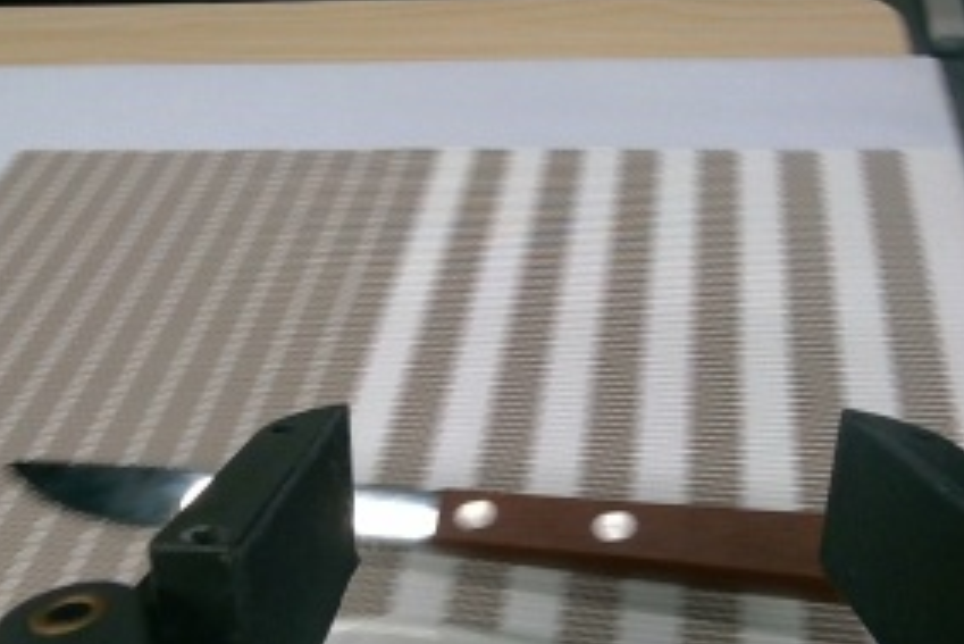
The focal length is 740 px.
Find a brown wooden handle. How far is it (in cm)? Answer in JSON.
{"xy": [720, 546], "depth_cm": 12.9}
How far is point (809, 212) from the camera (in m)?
0.201
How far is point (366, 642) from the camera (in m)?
0.131
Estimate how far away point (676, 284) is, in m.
0.191
